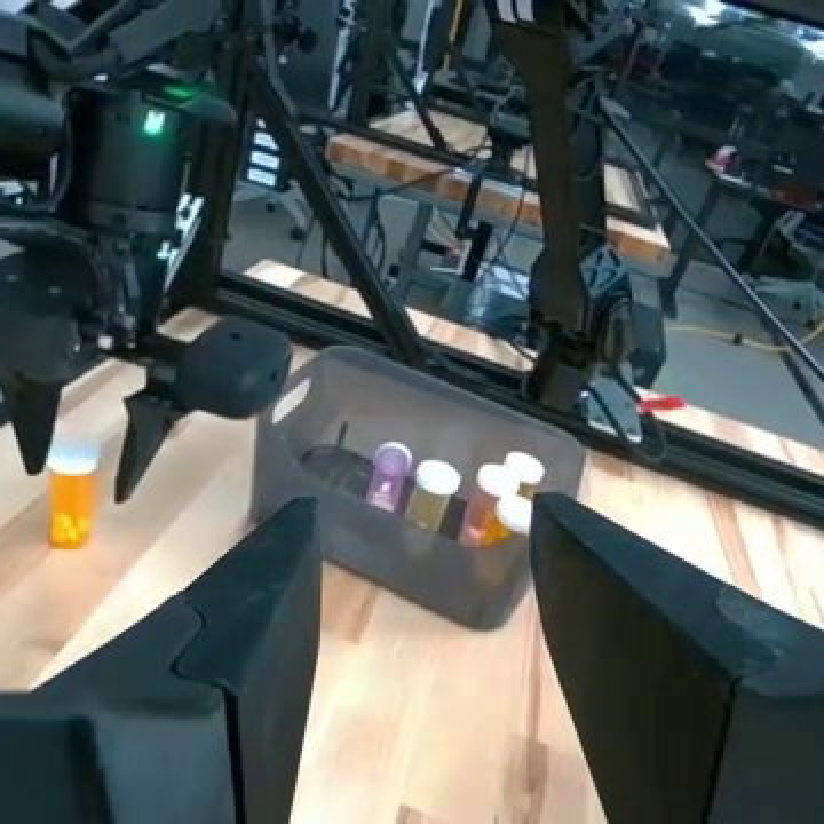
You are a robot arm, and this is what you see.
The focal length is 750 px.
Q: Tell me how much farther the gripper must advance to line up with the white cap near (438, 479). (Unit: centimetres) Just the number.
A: 31.2
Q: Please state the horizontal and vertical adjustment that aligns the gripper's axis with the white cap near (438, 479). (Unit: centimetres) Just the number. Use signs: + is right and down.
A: [2.9, 14.3]
